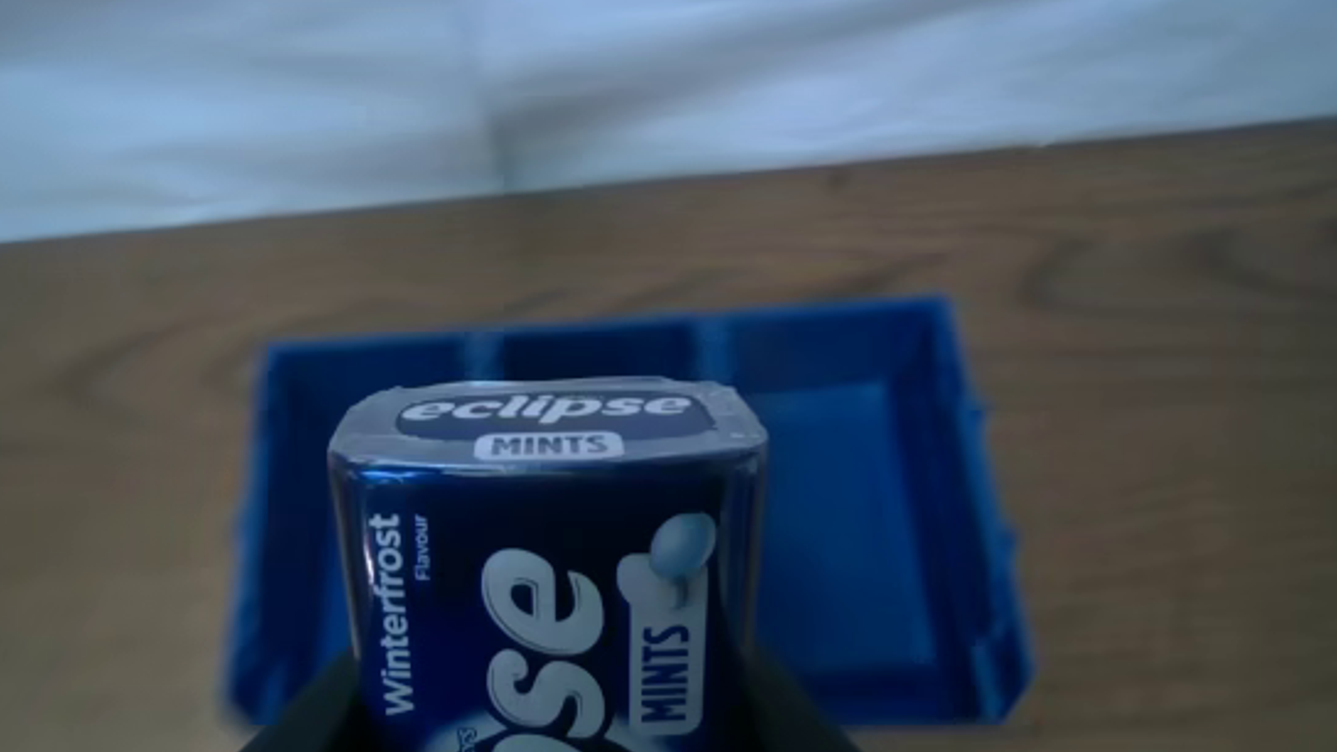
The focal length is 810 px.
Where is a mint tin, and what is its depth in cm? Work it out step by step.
Location: (544, 581)
Endpoints: (350, 600), (753, 600)
Apparent size = 753 - 350 = 403 px
Physical size ≈ 3.5 cm
Depth = focal length · physical size / apparent size = 810 · 3.5 / 403 = 7.0 cm
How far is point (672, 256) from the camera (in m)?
0.451
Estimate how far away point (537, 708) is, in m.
0.070
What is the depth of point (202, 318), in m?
0.461
